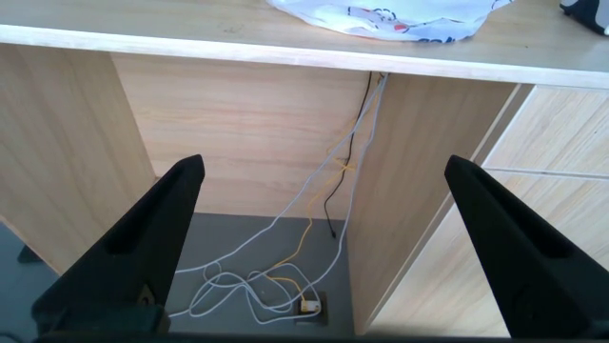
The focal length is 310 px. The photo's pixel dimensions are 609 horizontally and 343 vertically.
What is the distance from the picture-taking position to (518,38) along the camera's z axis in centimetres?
37.9

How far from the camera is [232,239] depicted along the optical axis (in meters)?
1.253

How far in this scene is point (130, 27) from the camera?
315 millimetres

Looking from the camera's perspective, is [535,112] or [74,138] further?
[74,138]

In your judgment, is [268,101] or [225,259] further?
[225,259]

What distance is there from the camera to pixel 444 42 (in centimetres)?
34.4

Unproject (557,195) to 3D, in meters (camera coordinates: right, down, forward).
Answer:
(0.360, 0.029, 0.459)

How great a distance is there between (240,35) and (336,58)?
98 millimetres

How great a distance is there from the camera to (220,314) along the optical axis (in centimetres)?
107.7

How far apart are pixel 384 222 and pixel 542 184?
0.404 m

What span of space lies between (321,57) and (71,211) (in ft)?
2.404

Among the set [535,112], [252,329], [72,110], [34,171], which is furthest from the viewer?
[252,329]

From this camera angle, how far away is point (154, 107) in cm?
97.4

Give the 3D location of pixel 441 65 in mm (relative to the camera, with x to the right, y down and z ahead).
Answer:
(132, -107, 312)

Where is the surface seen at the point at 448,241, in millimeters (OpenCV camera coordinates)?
(248, 115, 555)

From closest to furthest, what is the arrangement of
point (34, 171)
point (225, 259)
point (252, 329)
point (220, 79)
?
point (34, 171) → point (220, 79) → point (252, 329) → point (225, 259)

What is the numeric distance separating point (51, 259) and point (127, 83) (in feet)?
1.647

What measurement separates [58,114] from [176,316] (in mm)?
725

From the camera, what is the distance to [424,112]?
615 mm

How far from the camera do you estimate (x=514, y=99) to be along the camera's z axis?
36.2 cm

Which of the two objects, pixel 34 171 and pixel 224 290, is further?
pixel 224 290

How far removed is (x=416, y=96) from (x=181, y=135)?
74.6cm

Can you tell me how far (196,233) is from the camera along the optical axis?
126.2 centimetres
